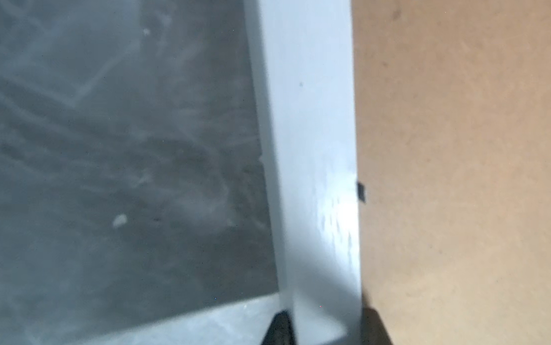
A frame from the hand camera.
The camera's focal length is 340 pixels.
- the spot at pixel x=249, y=127 distance from viewpoint: 3.5 inches.
- distance camera to the spot at pixel x=141, y=23: 3.1 inches.
- farther object (the spot at pixel x=62, y=92 | the spot at pixel x=245, y=334): The spot at pixel x=245, y=334.
- the spot at pixel x=386, y=39 camera distance: 2.8 inches.
